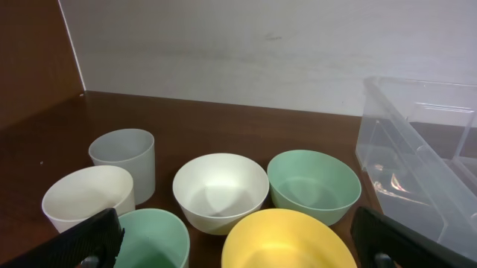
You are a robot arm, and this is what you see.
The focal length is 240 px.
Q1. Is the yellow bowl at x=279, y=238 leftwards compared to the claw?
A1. No

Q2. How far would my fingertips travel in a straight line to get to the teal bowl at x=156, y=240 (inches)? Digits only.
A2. 6.3

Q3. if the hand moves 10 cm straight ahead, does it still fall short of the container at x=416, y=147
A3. Yes

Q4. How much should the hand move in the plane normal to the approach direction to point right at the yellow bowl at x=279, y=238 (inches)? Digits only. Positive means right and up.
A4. (1.7, -5.8)

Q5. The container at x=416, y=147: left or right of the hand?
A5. right

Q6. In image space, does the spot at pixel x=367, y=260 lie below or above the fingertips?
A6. Below

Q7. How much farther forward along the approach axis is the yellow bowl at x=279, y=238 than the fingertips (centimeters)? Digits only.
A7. 11.8

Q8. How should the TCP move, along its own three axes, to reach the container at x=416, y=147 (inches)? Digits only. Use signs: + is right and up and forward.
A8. (6.9, -1.7, 5.4)

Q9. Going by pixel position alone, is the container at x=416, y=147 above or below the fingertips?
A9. Above

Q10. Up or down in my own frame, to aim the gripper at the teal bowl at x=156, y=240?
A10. down

